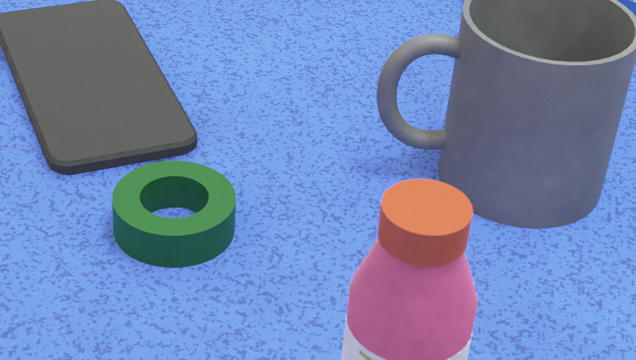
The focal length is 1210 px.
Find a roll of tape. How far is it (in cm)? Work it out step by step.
Pixel: (174, 234)
Edge pixels: (112, 214), (235, 214)
Apparent size = 235 - 112 = 123 px
Real size ≈ 5.5 cm
Distance = focal length * real size / apparent size = 1210 * 5.5 / 123 = 54.1 cm
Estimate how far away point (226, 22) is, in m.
0.733
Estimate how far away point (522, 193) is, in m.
0.578
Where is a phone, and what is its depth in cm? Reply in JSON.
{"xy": [92, 88], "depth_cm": 64.9}
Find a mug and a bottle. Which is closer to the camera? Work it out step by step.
Mug: pixel (525, 106), depth ≈ 55.0 cm
Bottle: pixel (415, 279), depth ≈ 39.3 cm
Depths: 39.3 < 55.0
Answer: bottle
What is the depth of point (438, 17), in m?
0.755
